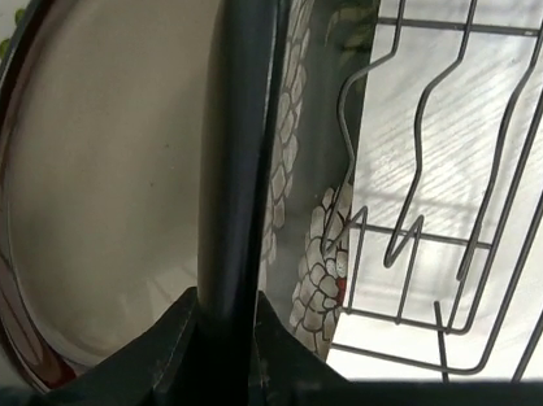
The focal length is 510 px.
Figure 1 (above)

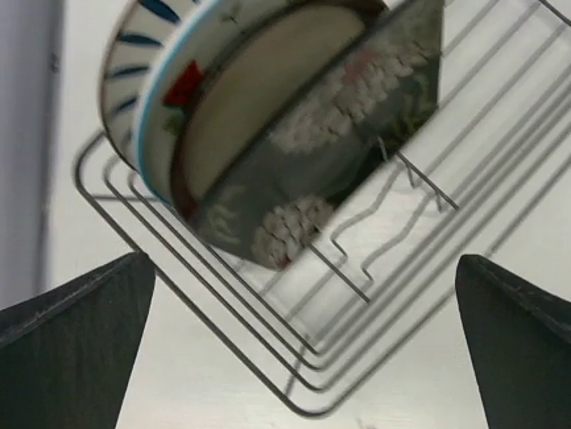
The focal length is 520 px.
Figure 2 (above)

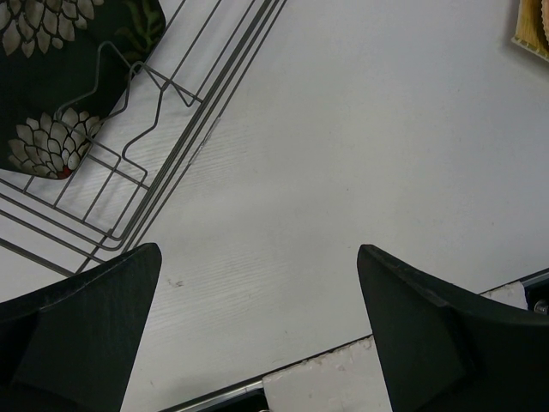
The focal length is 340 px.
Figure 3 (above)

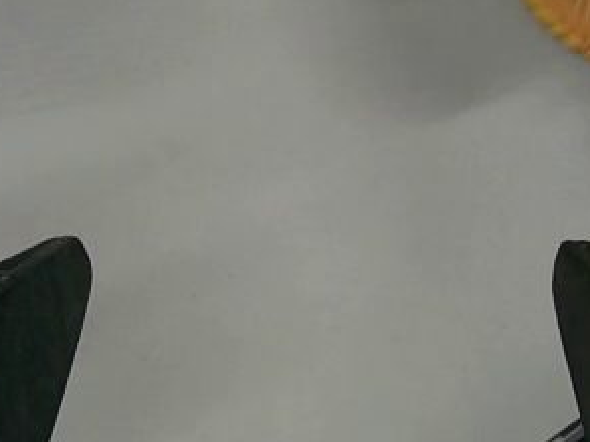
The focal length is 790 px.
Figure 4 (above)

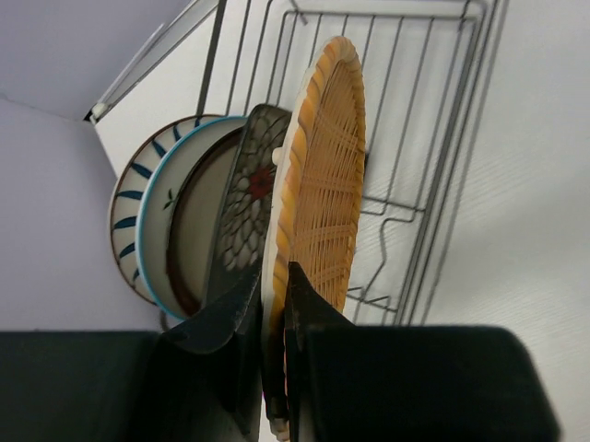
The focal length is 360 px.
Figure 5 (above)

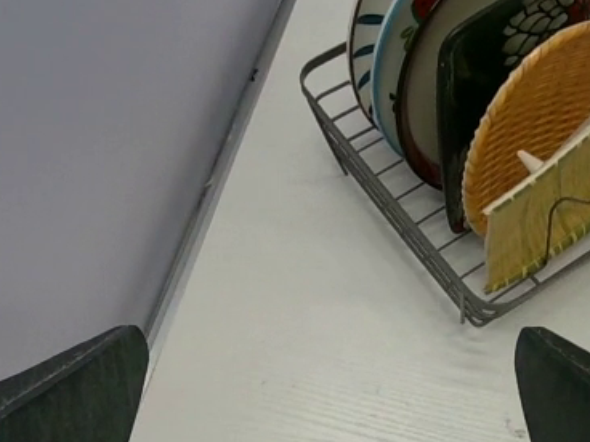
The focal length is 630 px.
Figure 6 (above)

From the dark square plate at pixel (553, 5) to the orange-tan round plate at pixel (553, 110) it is 7.3cm.
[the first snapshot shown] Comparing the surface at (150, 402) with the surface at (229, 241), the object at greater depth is the surface at (229, 241).
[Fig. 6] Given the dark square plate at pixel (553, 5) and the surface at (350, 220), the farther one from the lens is the surface at (350, 220).
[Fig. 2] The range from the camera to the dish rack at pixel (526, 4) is 45.7cm.
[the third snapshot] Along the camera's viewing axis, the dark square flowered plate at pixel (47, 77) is 25.6cm out.
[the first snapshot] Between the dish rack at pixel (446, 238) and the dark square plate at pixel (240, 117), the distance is 23.4cm.
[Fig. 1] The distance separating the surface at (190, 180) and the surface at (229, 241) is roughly 10.4cm.
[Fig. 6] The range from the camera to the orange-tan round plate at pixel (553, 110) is 44.2cm.
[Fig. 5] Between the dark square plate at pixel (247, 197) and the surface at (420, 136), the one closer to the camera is the dark square plate at pixel (247, 197).
